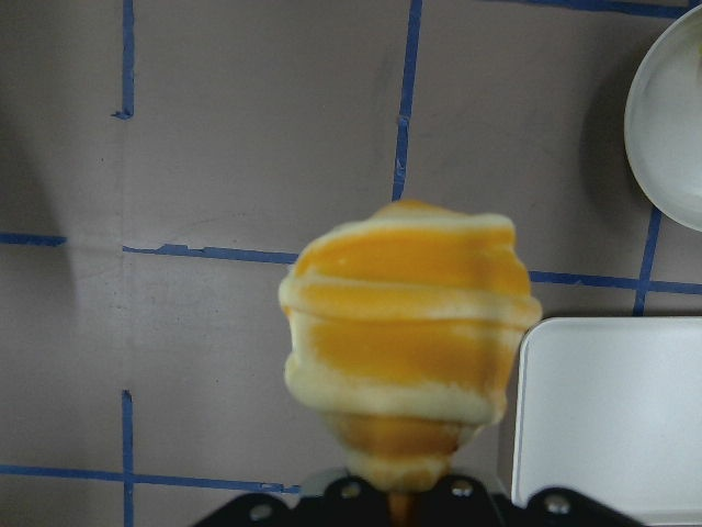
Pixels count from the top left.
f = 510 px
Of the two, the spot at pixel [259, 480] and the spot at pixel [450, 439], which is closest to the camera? The spot at pixel [450, 439]
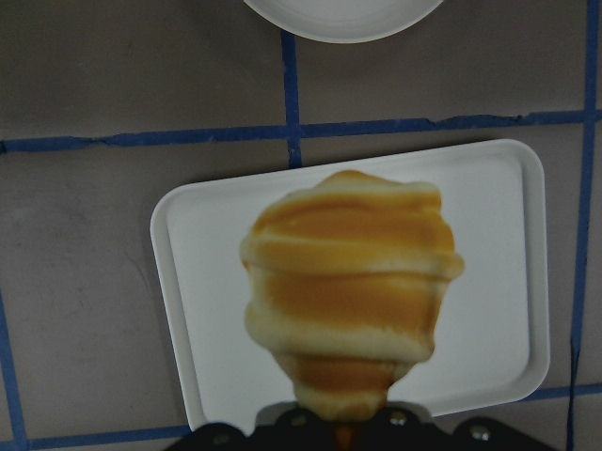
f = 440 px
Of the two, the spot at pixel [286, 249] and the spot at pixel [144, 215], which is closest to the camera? The spot at pixel [286, 249]
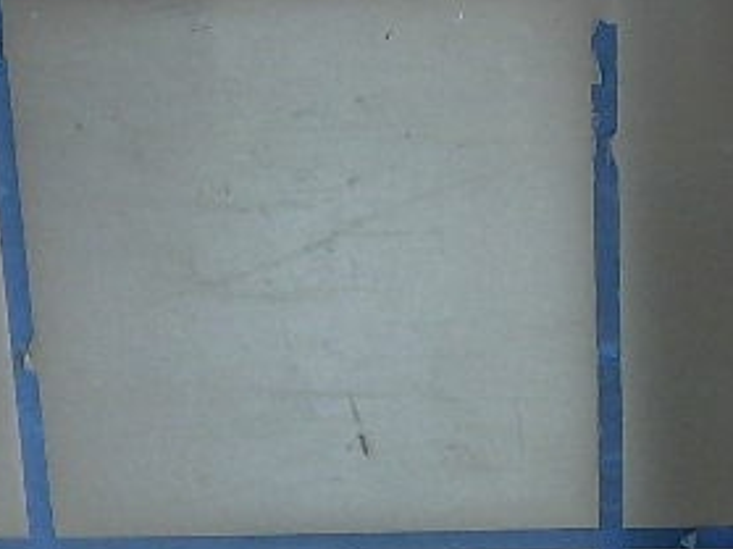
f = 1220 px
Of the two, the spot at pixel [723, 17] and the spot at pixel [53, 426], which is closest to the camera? The spot at pixel [723, 17]
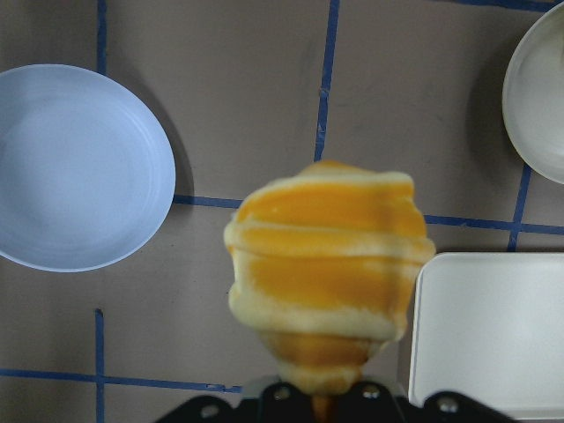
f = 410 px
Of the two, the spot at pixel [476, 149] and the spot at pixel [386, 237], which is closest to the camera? The spot at pixel [386, 237]
